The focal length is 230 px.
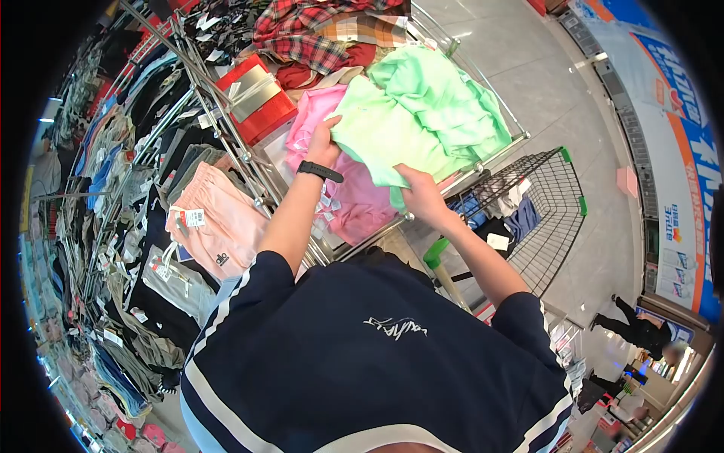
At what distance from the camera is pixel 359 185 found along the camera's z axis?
62.1 cm

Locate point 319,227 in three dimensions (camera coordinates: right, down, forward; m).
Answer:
(-0.163, -0.048, 0.678)

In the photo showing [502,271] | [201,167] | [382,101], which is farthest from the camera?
[382,101]

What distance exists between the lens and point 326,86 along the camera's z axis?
576 mm

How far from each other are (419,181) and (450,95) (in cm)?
43.5

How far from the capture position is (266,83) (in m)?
0.49

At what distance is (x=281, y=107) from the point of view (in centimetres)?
51.5

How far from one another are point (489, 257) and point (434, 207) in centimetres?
13.4

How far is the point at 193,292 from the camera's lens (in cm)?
58.1

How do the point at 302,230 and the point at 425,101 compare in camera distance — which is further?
the point at 425,101

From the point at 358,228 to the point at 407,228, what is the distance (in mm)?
1133

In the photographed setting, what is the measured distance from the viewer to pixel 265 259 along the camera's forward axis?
339 mm

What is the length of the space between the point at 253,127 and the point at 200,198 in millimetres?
241

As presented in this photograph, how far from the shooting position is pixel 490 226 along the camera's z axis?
1.01m

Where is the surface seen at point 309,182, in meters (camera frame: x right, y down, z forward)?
(-0.118, -0.113, 0.407)

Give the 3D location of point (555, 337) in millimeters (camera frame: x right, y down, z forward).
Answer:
(1052, 542, 948)

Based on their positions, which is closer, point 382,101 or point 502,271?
point 502,271

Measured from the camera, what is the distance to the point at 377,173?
1.323 feet

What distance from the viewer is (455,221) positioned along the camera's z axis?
395mm

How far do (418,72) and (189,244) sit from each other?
0.81 m

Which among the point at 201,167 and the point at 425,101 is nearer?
the point at 201,167

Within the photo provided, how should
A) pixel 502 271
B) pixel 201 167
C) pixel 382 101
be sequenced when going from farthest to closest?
pixel 382 101 > pixel 201 167 > pixel 502 271

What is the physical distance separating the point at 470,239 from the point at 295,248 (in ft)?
0.99
